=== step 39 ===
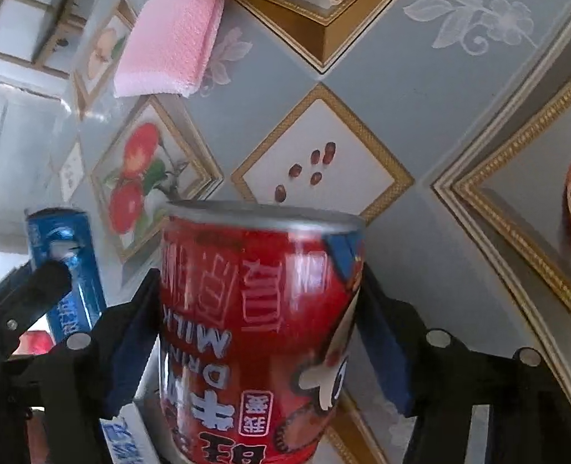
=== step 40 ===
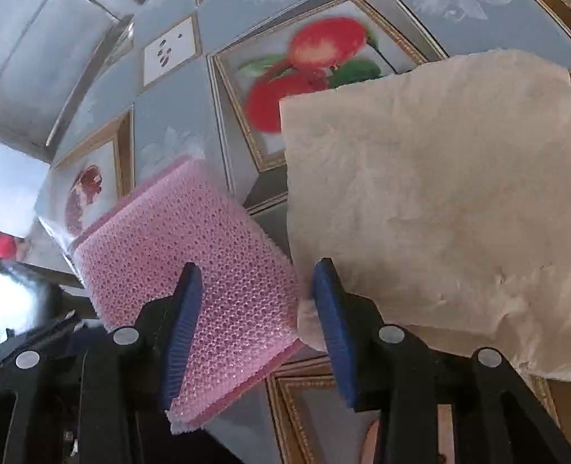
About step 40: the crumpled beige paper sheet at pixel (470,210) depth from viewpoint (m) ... 0.124
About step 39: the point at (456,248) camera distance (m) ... 0.110
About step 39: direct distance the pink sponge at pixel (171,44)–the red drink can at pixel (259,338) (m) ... 0.185
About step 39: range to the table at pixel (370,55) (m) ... 0.134
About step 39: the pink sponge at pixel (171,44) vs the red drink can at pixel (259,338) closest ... red drink can
